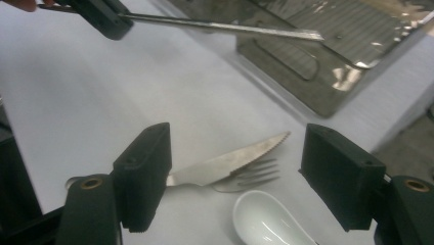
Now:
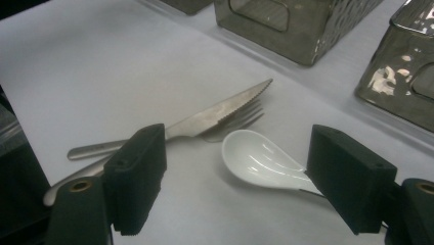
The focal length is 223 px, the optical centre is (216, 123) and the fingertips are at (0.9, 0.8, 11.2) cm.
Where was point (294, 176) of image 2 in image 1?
out of view
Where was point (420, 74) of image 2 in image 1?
out of view
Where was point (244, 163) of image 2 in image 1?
[255, 229]
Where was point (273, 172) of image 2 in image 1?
[285, 244]
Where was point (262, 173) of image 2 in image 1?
[274, 243]
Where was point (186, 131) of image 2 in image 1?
[196, 178]
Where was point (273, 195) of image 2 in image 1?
out of view
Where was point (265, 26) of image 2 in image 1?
[289, 68]
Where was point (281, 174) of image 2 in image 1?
out of view
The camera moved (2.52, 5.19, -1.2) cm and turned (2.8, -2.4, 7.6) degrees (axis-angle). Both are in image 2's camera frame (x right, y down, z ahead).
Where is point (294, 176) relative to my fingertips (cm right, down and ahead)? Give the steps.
Same point in image 1: out of view, so can't triangulate
Depth ≈ 16.9 cm
Right of the camera = (x − centre x) × depth ÷ focal length = (294 − 216) × 16.9 ÷ 223 = 5.9 cm
Down from the camera = (y − centre y) × depth ÷ focal length = (176 − 123) × 16.9 ÷ 223 = 4.0 cm
Offset = (right, down, depth) − fingertips = (5.9, 4.0, 16.9) − (0.9, 0.8, 11.2) = (5.0, 3.2, 5.7) cm
Between the fingers? no
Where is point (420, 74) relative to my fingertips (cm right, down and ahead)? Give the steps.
Same point in image 1: out of view, so can't triangulate
Depth ≈ 16.3 cm
Right of the camera ≈ 15.1 cm
Down from the camera ≈ -3.7 cm
Offset = (right, down, depth) − fingertips = (15.1, -3.7, 16.3) − (0.9, 0.8, 11.2) = (14.2, -4.5, 5.1) cm
Between the fingers? no
